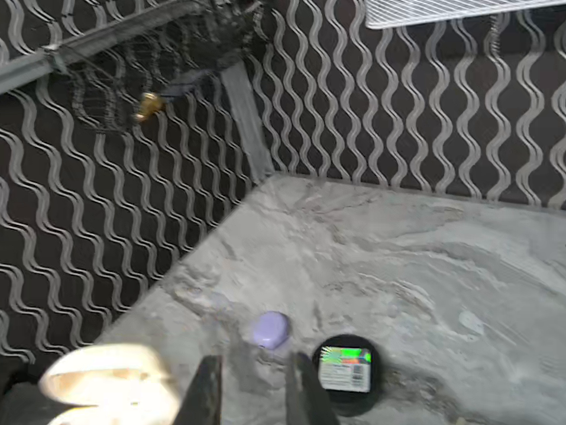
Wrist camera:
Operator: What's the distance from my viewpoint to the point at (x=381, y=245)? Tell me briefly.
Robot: About 64.8 cm.
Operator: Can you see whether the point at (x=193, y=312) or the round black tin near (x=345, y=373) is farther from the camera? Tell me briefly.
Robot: Probably the point at (x=193, y=312).
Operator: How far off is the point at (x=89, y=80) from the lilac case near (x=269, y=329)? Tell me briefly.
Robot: ~45.2 cm
